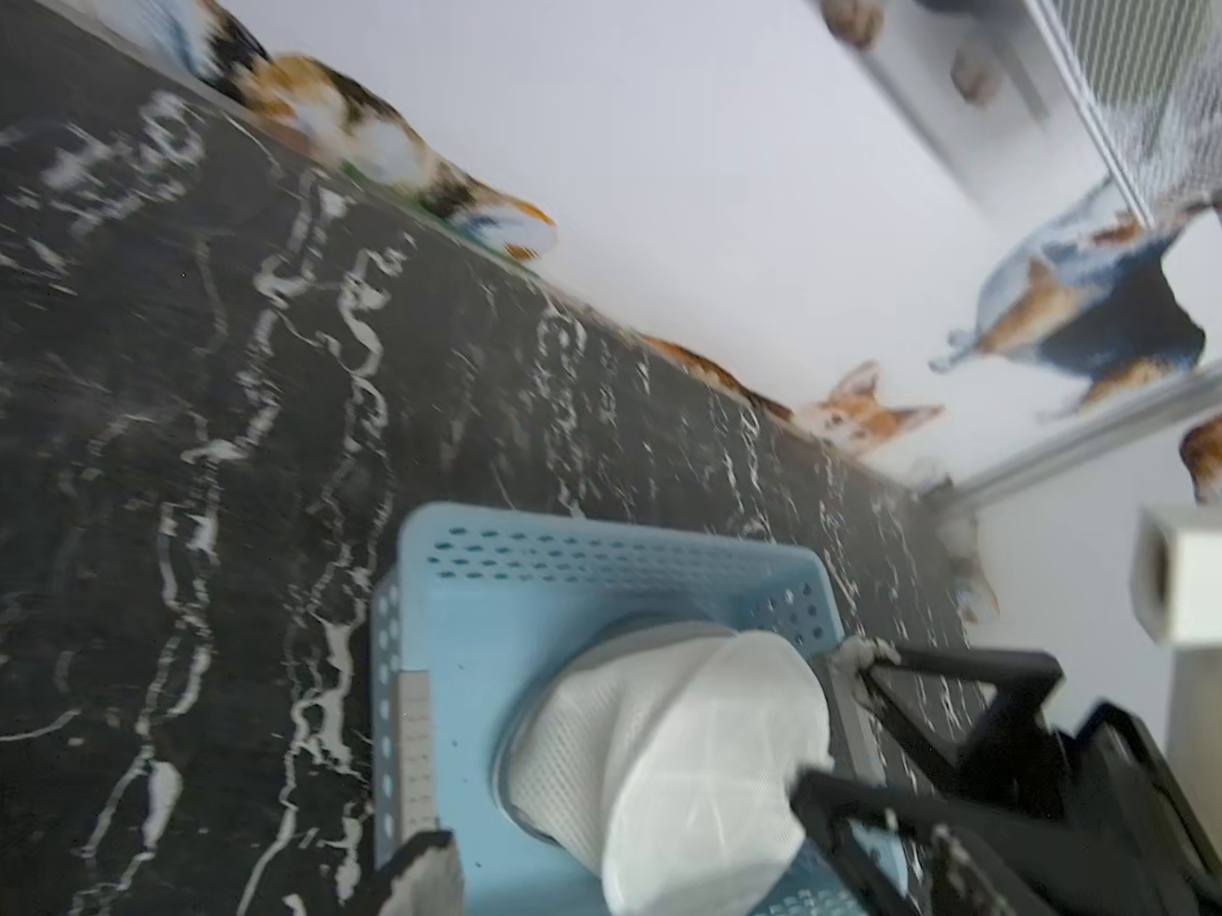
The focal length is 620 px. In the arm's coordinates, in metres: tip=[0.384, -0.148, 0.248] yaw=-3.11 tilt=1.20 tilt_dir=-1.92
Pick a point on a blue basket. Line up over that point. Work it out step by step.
Blue basket: at (503, 591)
Where the gripper would land: (277, 912)
Error right in the image ≈ 0.061 m
Error up in the image ≈ 0.144 m
Image right, in the arm's axes = (cos(yaw), sin(yaw)) = (cos(-3.11), sin(-3.11)) = (-1.000, -0.032)
Image up, in the arm's axes = (-sin(yaw), cos(yaw)) = (0.032, -1.000)
Move = error right × image right + error up × image up = 0.061 × (-1.000, -0.032) + 0.144 × (0.032, -1.000) = (-0.056, -0.146) m
New position = tip + move = (0.384, -0.148) + (-0.056, -0.146) = (0.328, -0.294) m
Distance to move = √((-0.056)² + (-0.146)²) = 0.156 m
Lined up to begin with (within 0.02 m)? 0.156 ≥ 0.02, so no
